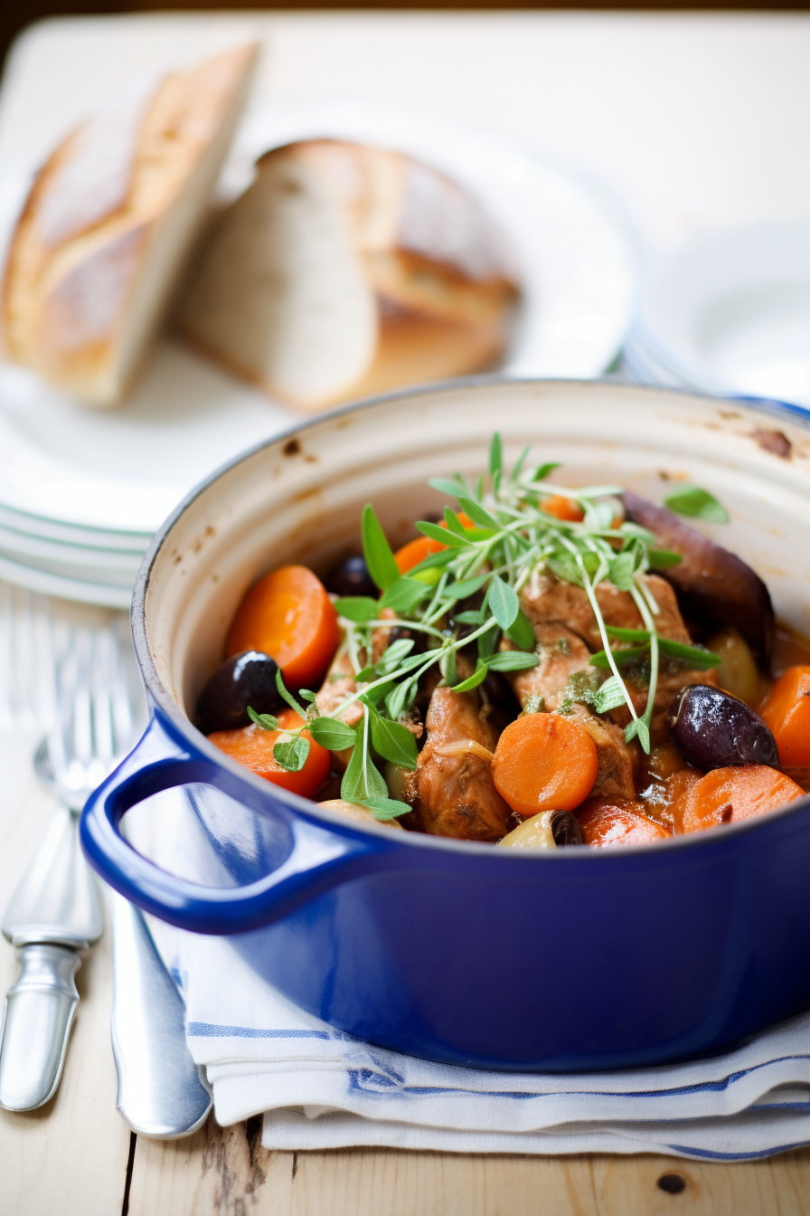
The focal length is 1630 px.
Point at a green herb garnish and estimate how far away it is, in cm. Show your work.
Position in the image: (486, 613)
Edges: (275, 748), (697, 489)
Size in the image = √((697 − 275)² + (748 − 489)²) = 495 px
True size ≈ 15.2 cm
Depth = focal length × true size / size in the image = 1630 × 15.2 / 495 = 50.1 cm
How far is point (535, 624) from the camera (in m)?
0.504
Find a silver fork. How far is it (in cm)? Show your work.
Position in the image: (136, 958)
Edges: (78, 630), (165, 1137)
Size in the image = √((165 − 78)² + (1137 − 630)²) = 514 px
True size ≈ 15.3 cm
Depth = focal length × true size / size in the image = 1630 × 15.3 / 514 = 48.5 cm
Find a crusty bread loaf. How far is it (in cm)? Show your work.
Position in the image: (349, 276)
Edges: (188, 286), (512, 269)
Size in the image = √((512 − 188)² + (286 − 269)²) = 324 px
True size ≈ 14.3 cm
Depth = focal length × true size / size in the image = 1630 × 14.3 / 324 = 71.9 cm
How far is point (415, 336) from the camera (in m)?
0.683
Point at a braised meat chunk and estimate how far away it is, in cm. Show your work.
Position in the image: (456, 774)
Edges: (446, 688), (466, 840)
Size in the image = √((466 − 446)² + (840 − 688)²) = 153 px
True size ≈ 4.4 cm
Depth = focal length × true size / size in the image = 1630 × 4.4 / 153 = 46.9 cm
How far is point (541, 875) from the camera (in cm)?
38.7
